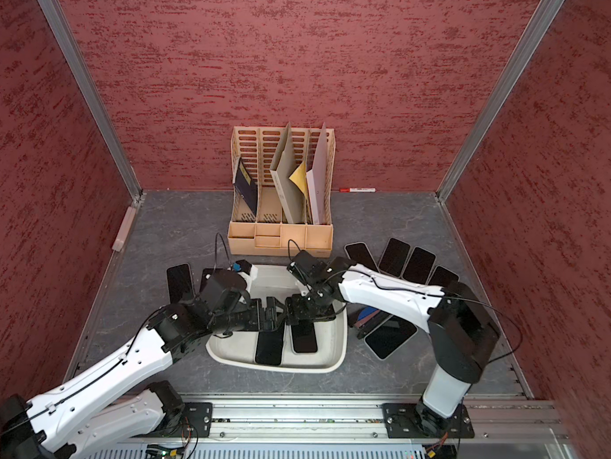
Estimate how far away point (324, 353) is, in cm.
85.7
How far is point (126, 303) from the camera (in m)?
0.95
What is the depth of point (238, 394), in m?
0.81
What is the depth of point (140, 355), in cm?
48.1
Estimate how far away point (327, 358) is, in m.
0.85
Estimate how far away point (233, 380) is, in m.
0.82
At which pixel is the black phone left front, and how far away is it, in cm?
(180, 276), 99.7 cm
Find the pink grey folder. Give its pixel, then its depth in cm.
(317, 200), 95.9 cm
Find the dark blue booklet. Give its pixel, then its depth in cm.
(245, 183), 113.8 cm
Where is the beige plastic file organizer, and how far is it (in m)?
(283, 180), 0.916 m
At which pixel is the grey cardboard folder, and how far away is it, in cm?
(294, 199), 102.9 cm
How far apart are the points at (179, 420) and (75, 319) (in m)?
0.46
